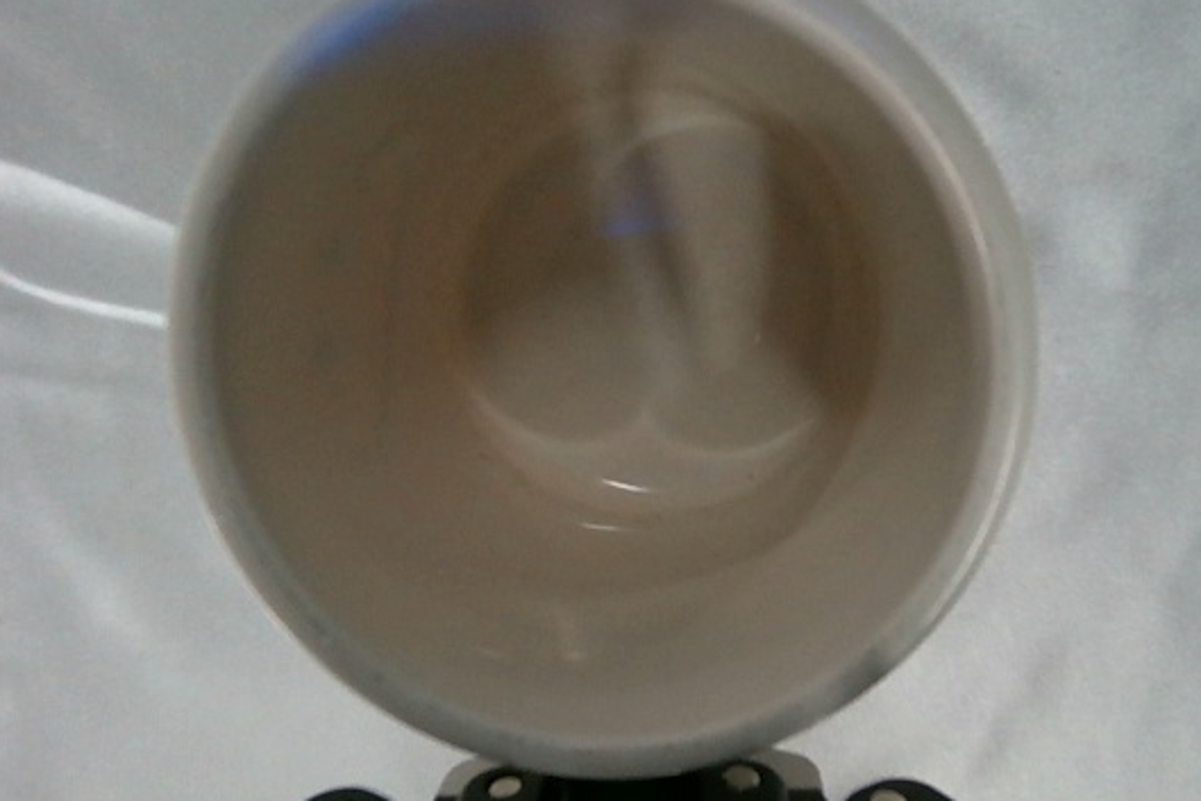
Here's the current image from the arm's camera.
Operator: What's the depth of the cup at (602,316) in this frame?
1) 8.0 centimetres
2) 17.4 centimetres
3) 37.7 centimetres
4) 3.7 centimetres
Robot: 2)
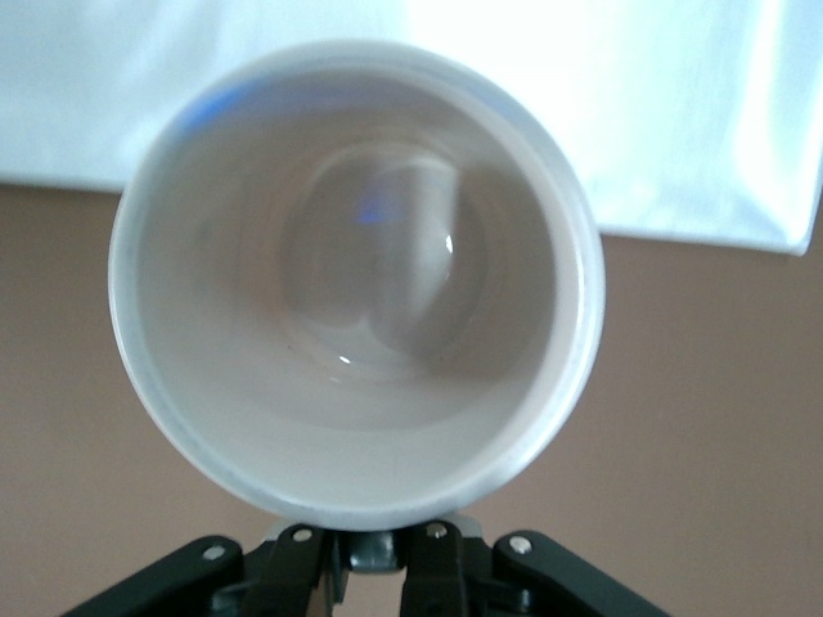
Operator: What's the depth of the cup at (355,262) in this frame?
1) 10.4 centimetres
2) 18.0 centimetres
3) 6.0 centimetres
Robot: 2)
